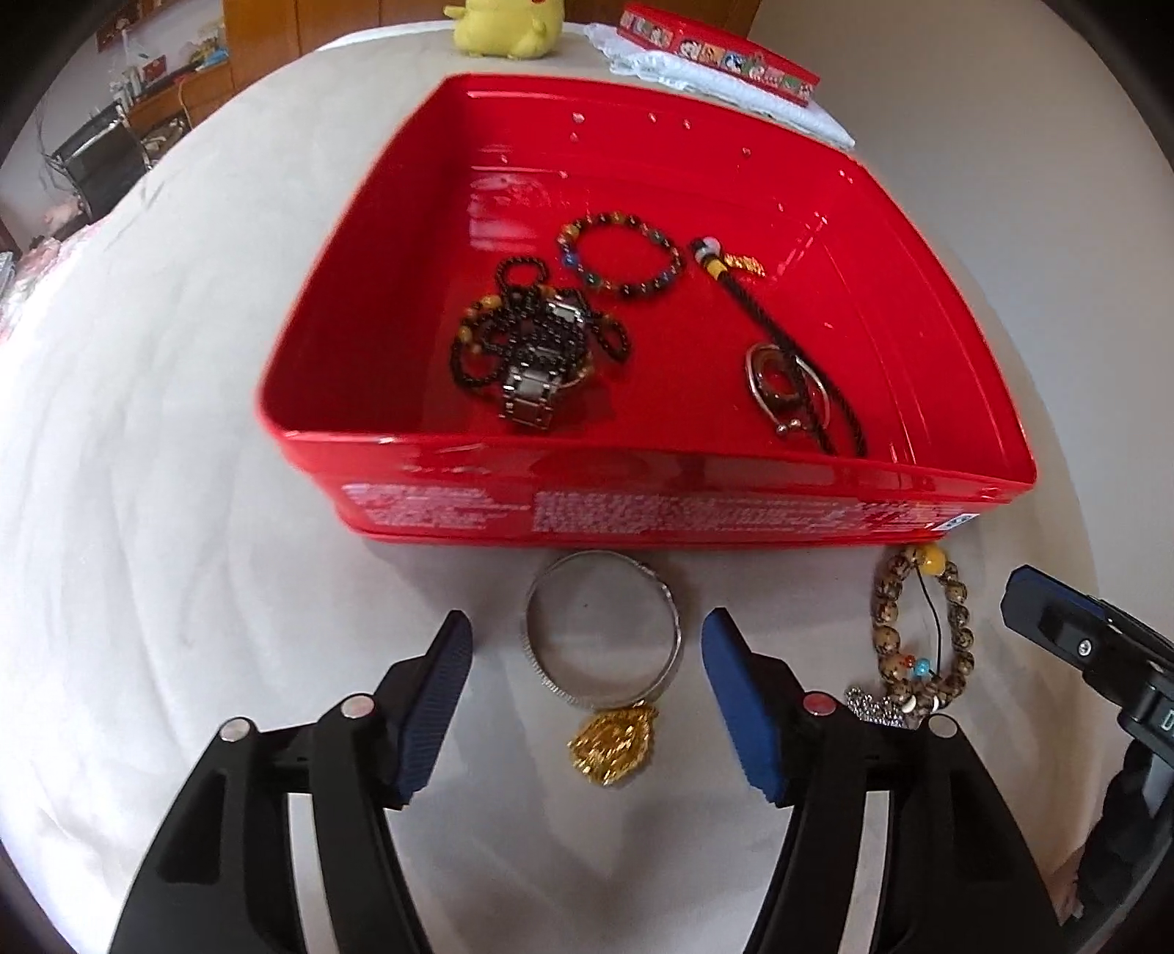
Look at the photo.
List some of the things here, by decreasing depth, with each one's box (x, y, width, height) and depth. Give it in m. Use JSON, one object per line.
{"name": "colorful bead bracelet", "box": [556, 211, 128, 87], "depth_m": 0.188}
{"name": "black braided cord", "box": [690, 238, 177, 220], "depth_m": 0.183}
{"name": "silver ring pendant", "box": [745, 343, 86, 94], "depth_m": 0.176}
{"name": "silver metal watch", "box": [501, 296, 85, 134], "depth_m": 0.139}
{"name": "brown bead bracelet", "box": [872, 544, 103, 175], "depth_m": 0.133}
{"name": "silver bangle", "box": [520, 550, 163, 235], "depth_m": 0.114}
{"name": "gold pendant", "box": [569, 702, 88, 84], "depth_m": 0.114}
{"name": "red plastic box", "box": [259, 75, 776, 472], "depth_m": 0.082}

